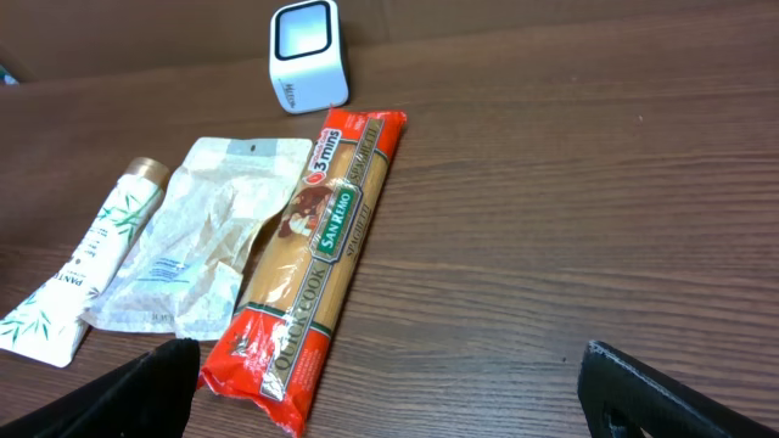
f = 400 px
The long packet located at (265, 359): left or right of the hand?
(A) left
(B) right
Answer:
(A) left
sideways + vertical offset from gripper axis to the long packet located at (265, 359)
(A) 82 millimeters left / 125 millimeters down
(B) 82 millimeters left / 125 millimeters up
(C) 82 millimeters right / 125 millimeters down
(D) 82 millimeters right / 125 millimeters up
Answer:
(A) 82 millimeters left / 125 millimeters down
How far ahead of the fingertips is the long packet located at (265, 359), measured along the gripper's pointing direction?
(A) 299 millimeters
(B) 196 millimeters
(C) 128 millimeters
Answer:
(C) 128 millimeters
